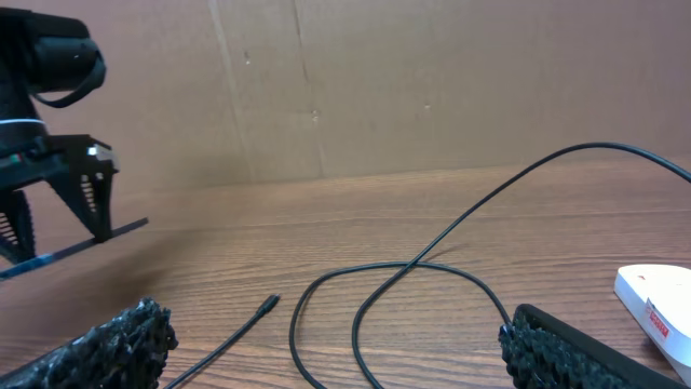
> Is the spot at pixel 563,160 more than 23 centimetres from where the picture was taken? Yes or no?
Yes
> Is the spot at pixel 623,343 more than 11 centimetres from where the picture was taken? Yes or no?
Yes
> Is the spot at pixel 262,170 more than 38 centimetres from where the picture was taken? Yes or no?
Yes
